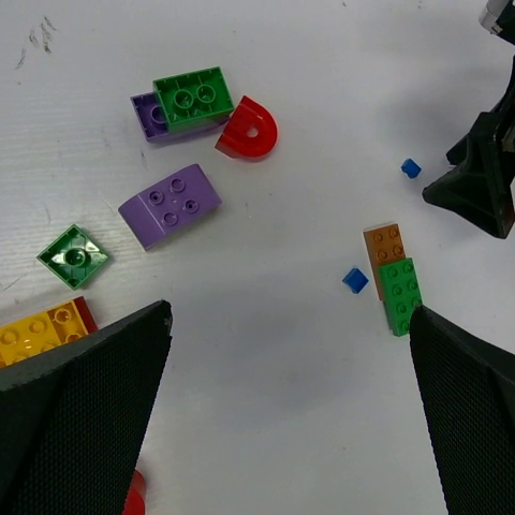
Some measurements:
Which of the purple brick @ (184, 197) and the orange-brown brick @ (384, 240) is the more distant one from the gripper's fingertips? orange-brown brick
Left or right: which lateral move takes the gripper toward the small blue lego @ (355, 279)? right
In the camera view, which way is the green brick @ (74, 258) from the small blue lego @ (355, 279): left or right? left
On the screen, which way vertically is the small blue lego @ (355, 279) from the purple brick @ (184, 197)? Up or down? down
